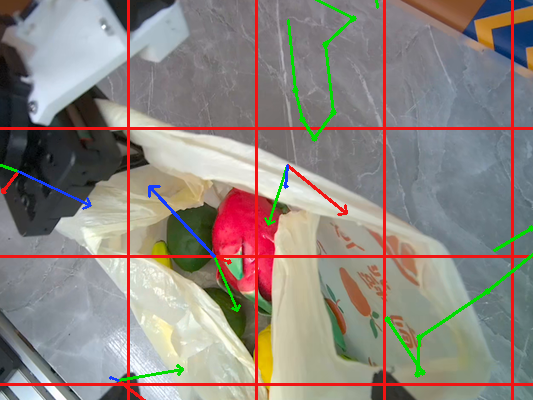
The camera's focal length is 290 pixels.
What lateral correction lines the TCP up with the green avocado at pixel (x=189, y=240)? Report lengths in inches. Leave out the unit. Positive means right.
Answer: -3.0
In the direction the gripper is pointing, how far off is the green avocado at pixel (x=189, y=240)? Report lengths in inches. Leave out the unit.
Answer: 9.0
